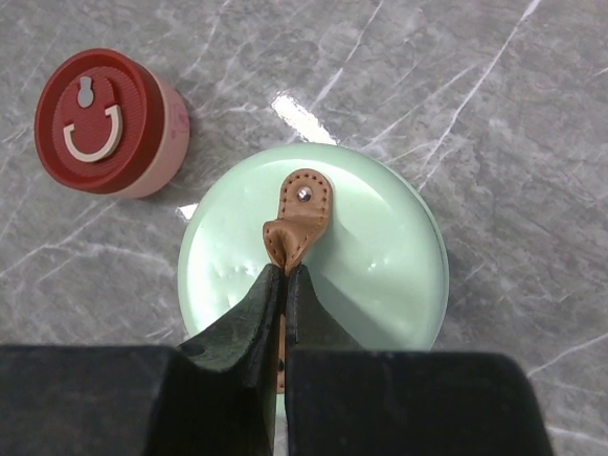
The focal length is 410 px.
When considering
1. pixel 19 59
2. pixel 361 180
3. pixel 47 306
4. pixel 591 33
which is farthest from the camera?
pixel 19 59

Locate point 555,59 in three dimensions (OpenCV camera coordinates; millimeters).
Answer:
(174, -117, 283)

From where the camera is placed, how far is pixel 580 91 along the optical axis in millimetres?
277

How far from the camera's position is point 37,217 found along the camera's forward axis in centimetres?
41.9

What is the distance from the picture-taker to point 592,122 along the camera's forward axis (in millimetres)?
274

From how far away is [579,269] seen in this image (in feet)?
0.89

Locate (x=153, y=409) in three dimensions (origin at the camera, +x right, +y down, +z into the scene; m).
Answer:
(-0.012, 0.014, 0.032)

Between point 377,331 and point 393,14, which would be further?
point 393,14

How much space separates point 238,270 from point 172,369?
4.96 inches

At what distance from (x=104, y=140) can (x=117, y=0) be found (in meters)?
0.18

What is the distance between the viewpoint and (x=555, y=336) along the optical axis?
0.27 m

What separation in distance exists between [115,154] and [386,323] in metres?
0.27

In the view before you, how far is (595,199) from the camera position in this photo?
0.27 metres

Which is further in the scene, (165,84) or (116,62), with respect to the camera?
(165,84)

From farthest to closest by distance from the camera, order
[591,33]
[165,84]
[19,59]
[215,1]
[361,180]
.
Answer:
[19,59] > [215,1] > [165,84] > [591,33] > [361,180]

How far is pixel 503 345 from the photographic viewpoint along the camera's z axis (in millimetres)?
282

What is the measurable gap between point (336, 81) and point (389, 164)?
0.08m

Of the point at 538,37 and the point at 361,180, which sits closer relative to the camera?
the point at 361,180

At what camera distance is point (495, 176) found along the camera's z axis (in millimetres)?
290

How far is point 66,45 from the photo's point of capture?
0.42m

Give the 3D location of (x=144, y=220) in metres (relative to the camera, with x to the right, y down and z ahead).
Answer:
(-0.147, -0.007, 0.377)

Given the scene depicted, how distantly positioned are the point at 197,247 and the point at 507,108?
24.3 centimetres
